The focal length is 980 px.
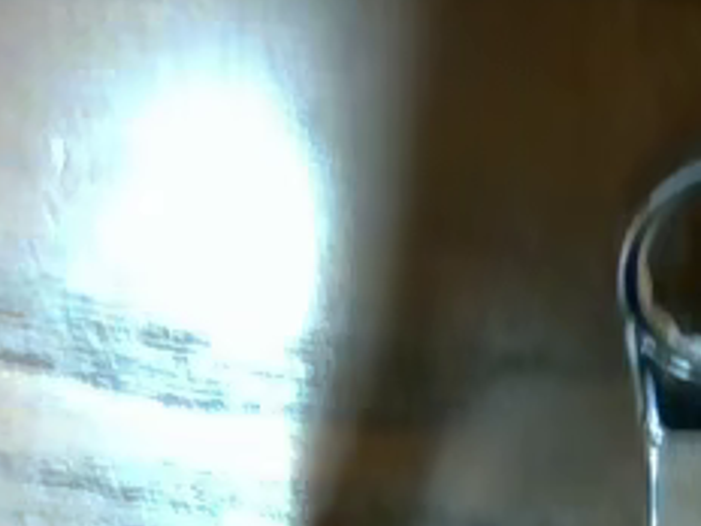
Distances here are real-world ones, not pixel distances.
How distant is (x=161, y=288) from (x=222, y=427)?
15mm

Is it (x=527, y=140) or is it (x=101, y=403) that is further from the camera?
(x=101, y=403)

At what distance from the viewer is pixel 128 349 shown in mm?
89

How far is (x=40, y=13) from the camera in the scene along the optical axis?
7.6 centimetres

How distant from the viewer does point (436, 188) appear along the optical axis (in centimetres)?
7.4

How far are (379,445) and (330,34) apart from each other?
0.037 m

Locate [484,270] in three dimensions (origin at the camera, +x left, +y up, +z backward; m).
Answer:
(-0.011, -0.001, -0.077)

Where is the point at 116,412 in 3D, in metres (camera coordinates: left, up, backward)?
(0.021, -0.014, -0.093)

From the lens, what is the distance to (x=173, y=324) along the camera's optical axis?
0.087 meters

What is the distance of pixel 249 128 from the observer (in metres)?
0.076

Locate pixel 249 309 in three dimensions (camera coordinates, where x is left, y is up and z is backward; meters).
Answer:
(0.008, -0.004, -0.084)

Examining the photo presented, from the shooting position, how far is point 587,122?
0.226ft

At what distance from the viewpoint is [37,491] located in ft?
0.331

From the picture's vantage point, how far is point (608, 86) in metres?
0.067

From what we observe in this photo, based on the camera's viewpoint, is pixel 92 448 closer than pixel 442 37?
No

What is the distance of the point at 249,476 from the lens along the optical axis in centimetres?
9.4

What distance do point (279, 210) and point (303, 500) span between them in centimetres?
3.0

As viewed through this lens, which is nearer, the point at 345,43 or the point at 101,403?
the point at 345,43
